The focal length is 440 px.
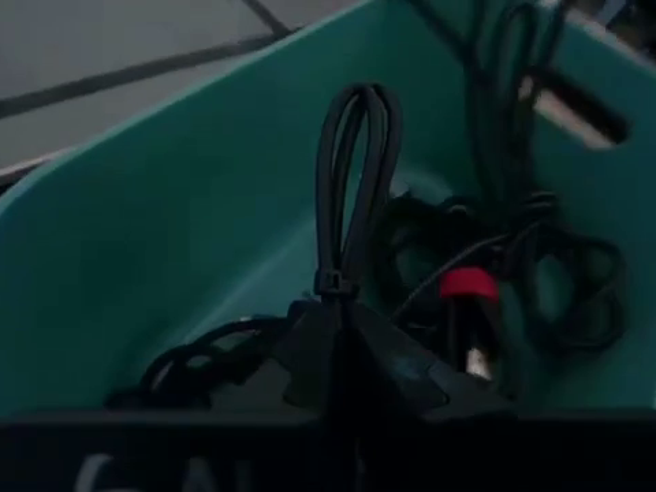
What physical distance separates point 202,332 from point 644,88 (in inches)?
9.10

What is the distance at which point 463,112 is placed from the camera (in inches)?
9.82

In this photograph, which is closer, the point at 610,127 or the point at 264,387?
the point at 264,387

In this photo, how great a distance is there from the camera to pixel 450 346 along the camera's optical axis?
0.19 m

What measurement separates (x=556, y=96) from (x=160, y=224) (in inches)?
8.26

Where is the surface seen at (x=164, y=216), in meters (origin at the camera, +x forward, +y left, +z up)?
(0.150, 0.057, 0.010)

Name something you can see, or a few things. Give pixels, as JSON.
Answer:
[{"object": "thin black bundled cable", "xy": [351, 164]}]

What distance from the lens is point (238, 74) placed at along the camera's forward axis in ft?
0.46

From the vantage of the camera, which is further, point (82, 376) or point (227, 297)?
point (227, 297)

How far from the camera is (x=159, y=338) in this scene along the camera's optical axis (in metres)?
0.18

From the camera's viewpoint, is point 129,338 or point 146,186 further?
point 129,338

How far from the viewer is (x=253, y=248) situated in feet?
0.70

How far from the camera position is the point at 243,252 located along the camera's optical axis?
20.7cm

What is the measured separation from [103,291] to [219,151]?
2.43 inches

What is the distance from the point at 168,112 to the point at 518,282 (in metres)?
0.19

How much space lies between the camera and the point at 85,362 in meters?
0.14

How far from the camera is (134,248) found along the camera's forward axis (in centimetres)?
14.5

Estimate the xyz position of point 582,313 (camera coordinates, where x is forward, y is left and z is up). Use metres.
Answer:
(0.228, -0.127, -0.034)
